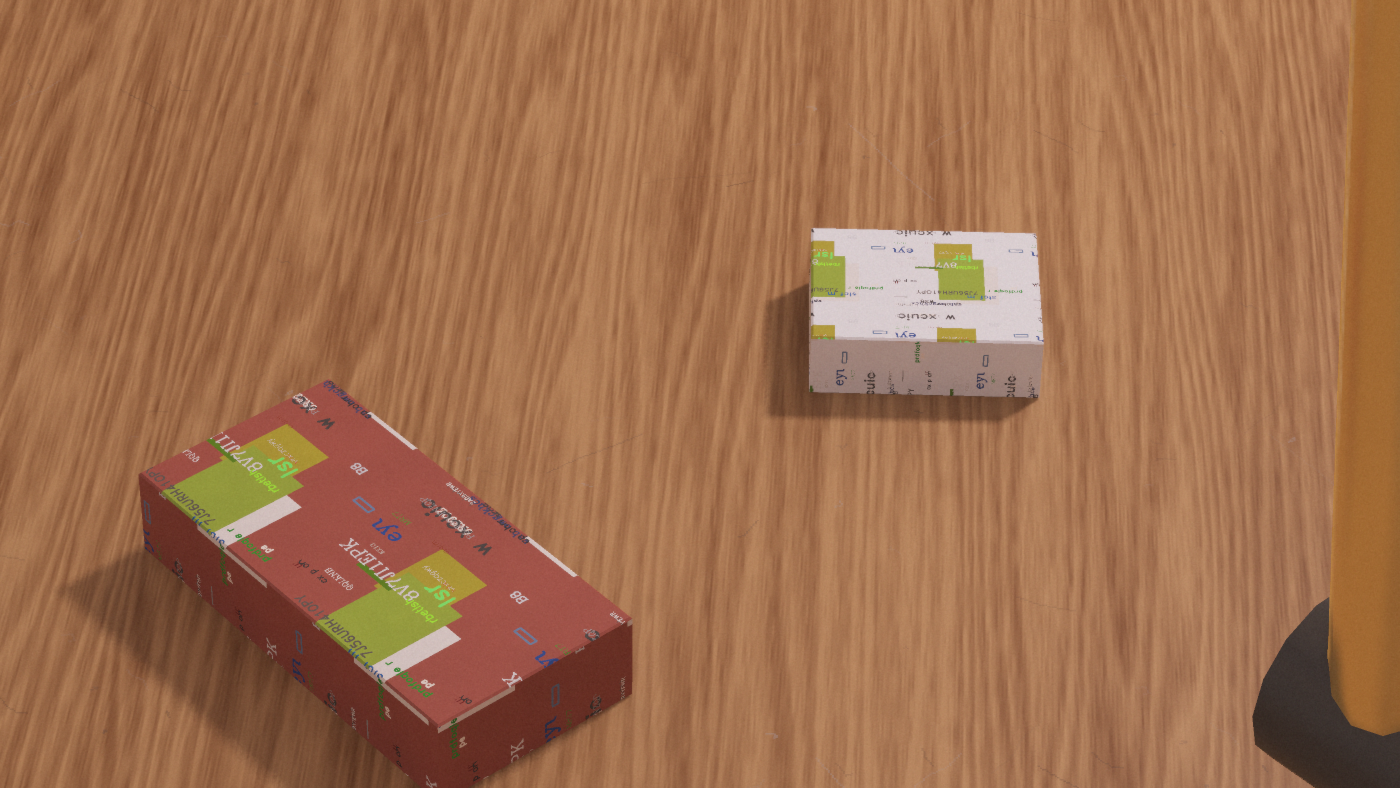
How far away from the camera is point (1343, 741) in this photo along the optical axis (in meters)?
1.26

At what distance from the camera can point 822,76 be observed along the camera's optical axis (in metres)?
1.83

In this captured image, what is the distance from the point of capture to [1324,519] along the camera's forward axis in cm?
161.1

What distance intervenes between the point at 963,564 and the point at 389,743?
23.4cm

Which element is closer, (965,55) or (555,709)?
(555,709)

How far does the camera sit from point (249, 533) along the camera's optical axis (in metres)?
1.54

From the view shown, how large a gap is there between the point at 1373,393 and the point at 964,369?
1.644 feet

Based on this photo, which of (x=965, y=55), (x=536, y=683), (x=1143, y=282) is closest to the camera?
(x=536, y=683)

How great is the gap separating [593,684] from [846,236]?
10.59 inches

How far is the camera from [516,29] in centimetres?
186.0

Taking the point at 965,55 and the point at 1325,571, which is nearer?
the point at 1325,571

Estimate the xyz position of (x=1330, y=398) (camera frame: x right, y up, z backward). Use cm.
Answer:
(24.6, -0.2, -166.8)

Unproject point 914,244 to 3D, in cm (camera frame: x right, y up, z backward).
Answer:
(8.5, 5.9, -169.5)

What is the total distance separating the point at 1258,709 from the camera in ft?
4.20

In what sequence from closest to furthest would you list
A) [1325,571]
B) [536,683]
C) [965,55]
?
1. [536,683]
2. [1325,571]
3. [965,55]

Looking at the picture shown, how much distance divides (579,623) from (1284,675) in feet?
1.04

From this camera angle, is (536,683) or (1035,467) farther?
(1035,467)

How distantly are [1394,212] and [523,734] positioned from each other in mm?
483

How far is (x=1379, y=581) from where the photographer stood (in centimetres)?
120.8

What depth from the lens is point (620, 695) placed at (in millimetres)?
1524

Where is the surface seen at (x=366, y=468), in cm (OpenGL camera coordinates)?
(-12.2, -2.7, -156.7)

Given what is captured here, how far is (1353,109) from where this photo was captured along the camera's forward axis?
110.8cm

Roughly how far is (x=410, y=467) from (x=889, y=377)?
204 millimetres
